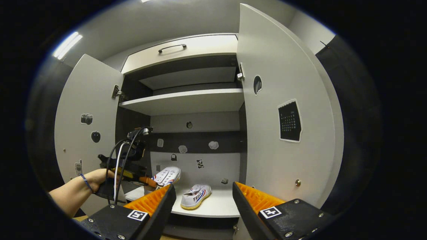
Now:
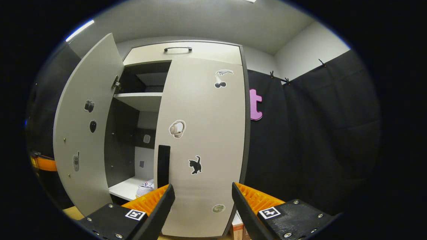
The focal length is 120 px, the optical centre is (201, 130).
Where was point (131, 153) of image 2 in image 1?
[147, 159]
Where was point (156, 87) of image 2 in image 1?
[162, 90]
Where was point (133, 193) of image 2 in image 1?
hidden
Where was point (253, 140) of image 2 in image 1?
hidden
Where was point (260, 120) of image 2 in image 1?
hidden
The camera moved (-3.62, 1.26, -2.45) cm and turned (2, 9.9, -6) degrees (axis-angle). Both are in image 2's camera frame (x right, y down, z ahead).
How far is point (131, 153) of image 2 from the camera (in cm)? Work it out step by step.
Match in image 1: (147, 159)
Lens distortion: too large to triangulate
Depth by eye ≈ 52.5 cm
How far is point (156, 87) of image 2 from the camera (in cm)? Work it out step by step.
Match in image 1: (162, 90)
Lens distortion: too large to triangulate
Depth by eye ≈ 60.7 cm
